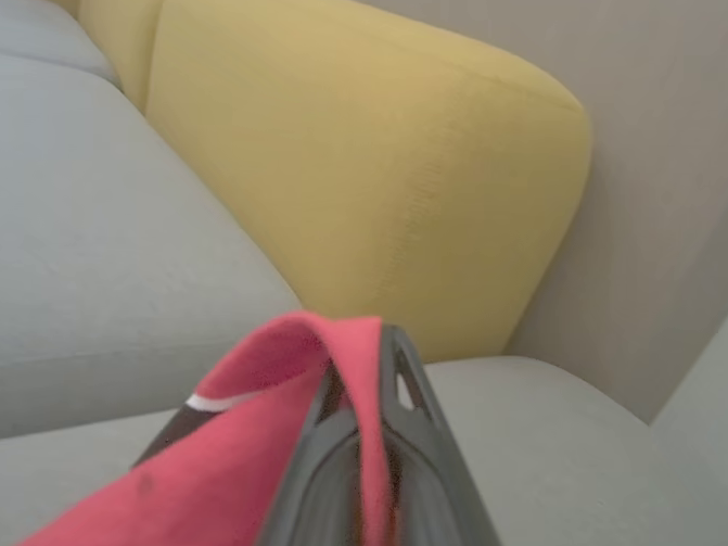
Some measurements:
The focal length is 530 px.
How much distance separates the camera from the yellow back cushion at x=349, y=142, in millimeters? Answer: Depth: 642 mm.
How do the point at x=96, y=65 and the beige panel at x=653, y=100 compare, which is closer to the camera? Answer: The beige panel at x=653, y=100 is in front.
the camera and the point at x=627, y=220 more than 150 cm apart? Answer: nope
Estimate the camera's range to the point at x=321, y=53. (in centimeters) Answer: Approximately 72.4 cm.
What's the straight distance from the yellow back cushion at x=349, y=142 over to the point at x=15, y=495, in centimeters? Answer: It comes to 48.6 cm.
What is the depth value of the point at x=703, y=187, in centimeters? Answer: I'd estimate 61.2 cm.
